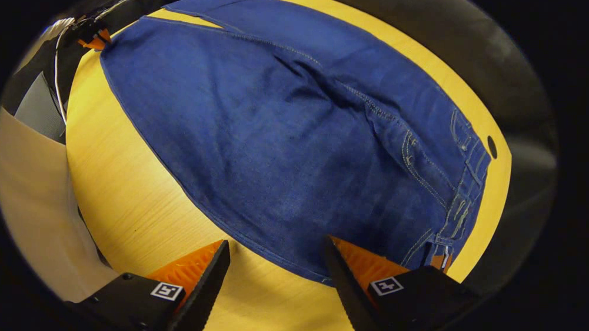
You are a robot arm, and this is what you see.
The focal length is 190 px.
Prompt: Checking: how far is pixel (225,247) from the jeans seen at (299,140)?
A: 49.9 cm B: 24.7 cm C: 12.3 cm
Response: C

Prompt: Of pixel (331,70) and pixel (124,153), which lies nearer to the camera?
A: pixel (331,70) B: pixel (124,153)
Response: B

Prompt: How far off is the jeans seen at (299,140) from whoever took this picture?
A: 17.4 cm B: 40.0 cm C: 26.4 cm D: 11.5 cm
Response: A

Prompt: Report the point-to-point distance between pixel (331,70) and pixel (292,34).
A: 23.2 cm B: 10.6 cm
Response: B

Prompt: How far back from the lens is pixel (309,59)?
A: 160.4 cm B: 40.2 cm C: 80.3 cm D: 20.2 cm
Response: D

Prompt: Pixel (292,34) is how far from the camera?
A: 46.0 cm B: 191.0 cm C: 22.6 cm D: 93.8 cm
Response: C

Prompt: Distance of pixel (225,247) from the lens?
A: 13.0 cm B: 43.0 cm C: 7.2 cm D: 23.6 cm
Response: A

